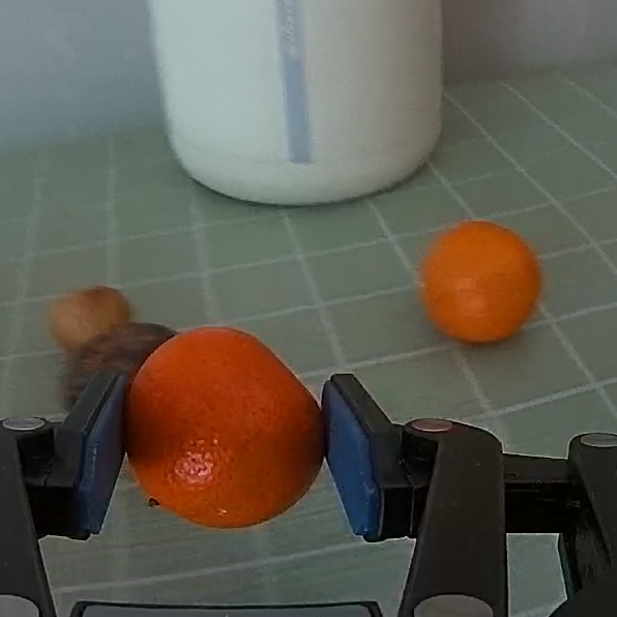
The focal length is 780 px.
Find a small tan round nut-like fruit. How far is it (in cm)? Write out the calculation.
Position in the image: (86, 314)
Endpoints: (52, 334), (121, 294)
Apparent size = √((121 − 52)² + (334 − 294)²) = 80 px
Physical size ≈ 2.6 cm
Distance from the camera = focal length × physical size / apparent size = 780 × 2.6 / 80 = 25.4 cm
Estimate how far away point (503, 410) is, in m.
0.212
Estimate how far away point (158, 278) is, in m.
0.293
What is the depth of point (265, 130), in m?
0.307
